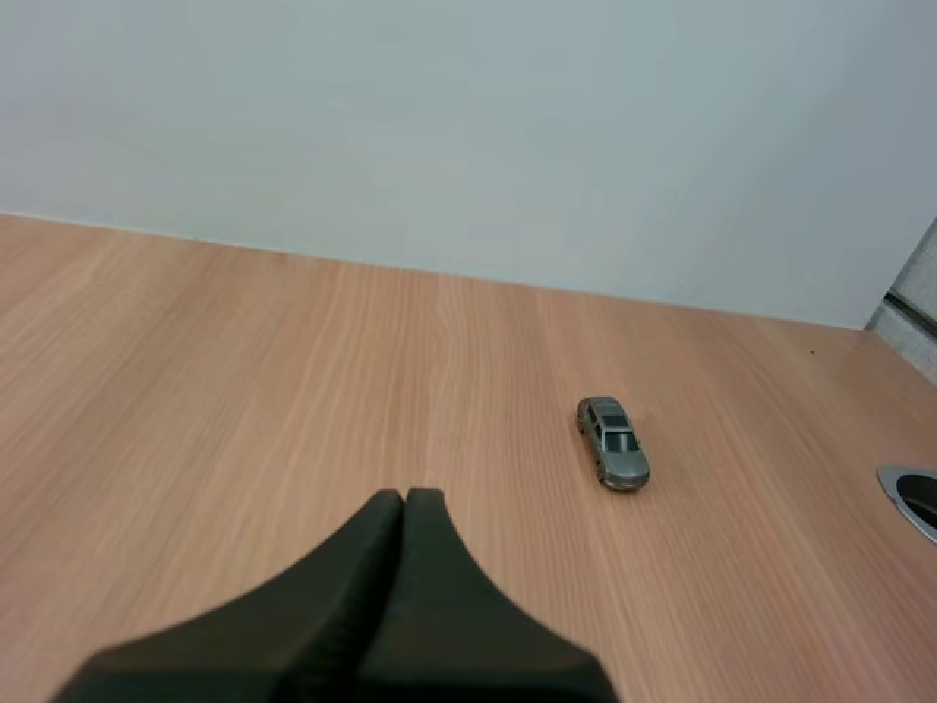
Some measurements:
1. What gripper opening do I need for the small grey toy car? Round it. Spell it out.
one inch
